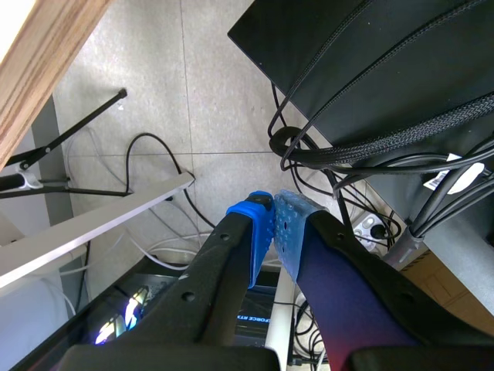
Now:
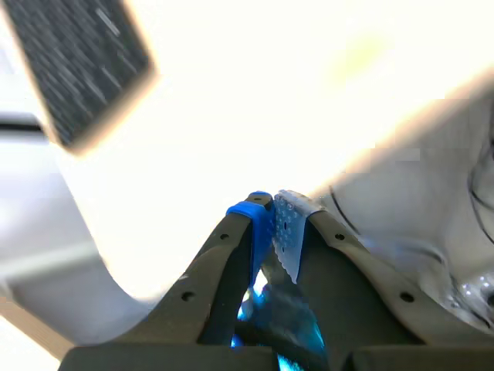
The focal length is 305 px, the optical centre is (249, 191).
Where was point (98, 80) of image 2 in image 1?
out of view
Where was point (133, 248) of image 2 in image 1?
out of view
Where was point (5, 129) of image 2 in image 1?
out of view
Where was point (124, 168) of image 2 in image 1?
out of view
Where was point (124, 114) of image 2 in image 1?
out of view
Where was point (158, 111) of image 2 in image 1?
out of view
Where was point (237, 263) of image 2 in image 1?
on the gripper
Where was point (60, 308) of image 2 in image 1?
out of view
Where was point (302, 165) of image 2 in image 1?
out of view
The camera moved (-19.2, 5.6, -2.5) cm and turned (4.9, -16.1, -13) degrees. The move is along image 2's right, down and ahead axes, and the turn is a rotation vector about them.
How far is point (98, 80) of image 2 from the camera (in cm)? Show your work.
Same point in image 1: out of view, so can't triangulate
Depth: about 26.2 cm
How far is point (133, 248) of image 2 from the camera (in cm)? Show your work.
Same point in image 1: out of view, so can't triangulate
Depth: about 26.4 cm
